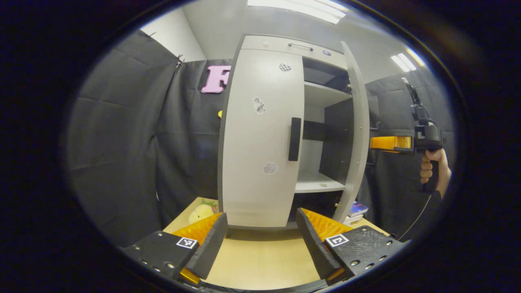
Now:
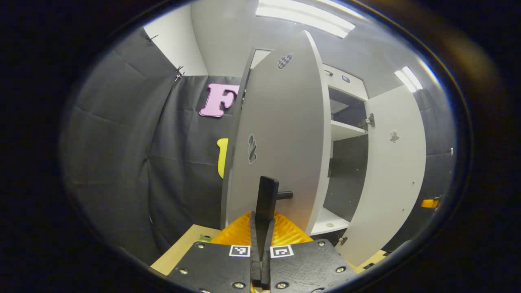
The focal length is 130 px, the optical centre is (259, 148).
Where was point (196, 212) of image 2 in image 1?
[200, 183]
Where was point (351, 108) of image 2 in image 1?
[337, 77]
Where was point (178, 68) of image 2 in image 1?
[178, 56]
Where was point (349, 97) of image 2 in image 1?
[333, 68]
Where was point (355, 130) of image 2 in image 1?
[339, 94]
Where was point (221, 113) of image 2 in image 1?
[221, 89]
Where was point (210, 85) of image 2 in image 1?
[209, 67]
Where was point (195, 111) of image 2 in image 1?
[197, 90]
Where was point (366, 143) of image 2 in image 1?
[351, 105]
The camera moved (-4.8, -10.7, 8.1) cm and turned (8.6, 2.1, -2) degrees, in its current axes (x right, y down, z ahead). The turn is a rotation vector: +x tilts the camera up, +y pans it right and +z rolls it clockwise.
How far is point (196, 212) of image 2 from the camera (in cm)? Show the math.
In image 1: (200, 183)
Lens distortion: too large to triangulate
Depth by eye ≈ 74.9 cm
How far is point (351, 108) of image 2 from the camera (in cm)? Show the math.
In image 1: (337, 77)
Lens distortion: too large to triangulate
Depth by eye ≈ 50.3 cm
